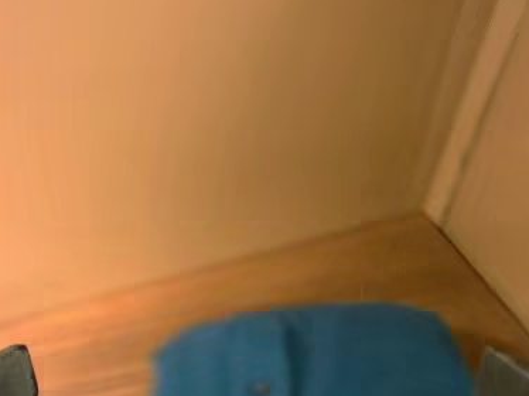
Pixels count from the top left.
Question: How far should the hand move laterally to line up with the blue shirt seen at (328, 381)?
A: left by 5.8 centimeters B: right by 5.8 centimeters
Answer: B

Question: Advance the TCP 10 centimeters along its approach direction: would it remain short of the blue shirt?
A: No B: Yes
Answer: B

